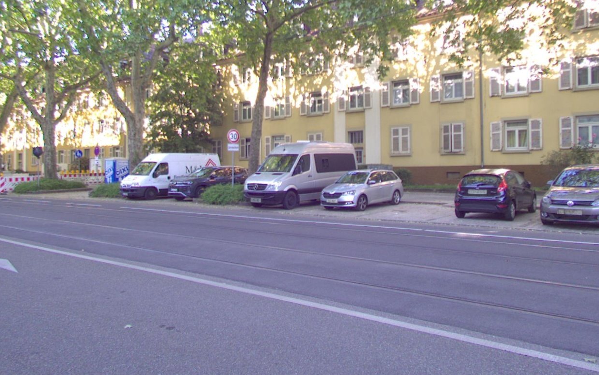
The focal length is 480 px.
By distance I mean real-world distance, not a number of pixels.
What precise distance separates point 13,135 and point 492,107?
6301 centimetres

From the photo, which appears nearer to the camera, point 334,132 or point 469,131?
point 469,131

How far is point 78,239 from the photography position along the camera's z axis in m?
10.5

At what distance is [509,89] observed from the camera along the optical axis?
2637cm

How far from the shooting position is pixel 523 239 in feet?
31.3

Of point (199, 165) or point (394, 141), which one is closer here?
point (199, 165)

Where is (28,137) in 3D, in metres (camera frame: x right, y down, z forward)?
(-35.23, -6.32, 62.93)

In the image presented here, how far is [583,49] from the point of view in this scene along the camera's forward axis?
2359 centimetres

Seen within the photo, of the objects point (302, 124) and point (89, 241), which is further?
point (302, 124)

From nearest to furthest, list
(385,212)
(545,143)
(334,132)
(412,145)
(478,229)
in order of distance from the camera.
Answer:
(478,229), (385,212), (545,143), (412,145), (334,132)

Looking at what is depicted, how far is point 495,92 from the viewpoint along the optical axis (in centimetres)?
2628

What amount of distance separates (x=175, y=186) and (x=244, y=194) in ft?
18.0

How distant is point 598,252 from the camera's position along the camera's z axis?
26.1ft

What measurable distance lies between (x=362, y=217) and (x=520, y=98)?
1459 cm

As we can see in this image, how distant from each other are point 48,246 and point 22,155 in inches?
2476

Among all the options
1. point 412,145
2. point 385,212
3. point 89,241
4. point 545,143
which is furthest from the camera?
point 412,145

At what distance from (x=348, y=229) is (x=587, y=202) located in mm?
5953

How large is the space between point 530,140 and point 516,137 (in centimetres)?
79

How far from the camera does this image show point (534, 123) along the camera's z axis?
25122 mm

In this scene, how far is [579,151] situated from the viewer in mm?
23381

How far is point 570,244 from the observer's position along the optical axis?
891 centimetres

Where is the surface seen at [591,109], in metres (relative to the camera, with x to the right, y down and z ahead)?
(14.36, -3.74, 23.49)

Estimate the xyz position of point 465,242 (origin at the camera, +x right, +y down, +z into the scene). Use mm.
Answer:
(3149, 1007, 9249)
